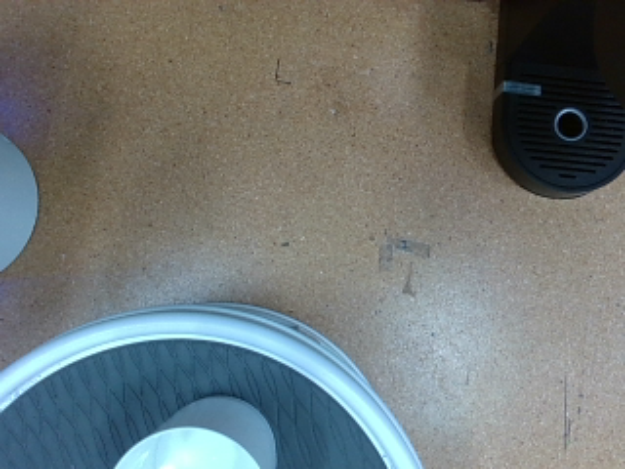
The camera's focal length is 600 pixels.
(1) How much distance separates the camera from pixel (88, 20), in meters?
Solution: 0.537 meters
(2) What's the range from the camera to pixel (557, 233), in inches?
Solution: 20.8 inches
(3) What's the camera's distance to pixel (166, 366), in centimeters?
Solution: 33.9 centimeters
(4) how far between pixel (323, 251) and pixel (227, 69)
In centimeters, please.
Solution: 18.4 centimeters
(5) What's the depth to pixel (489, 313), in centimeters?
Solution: 52.0 centimeters
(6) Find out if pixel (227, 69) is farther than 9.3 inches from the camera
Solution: Yes
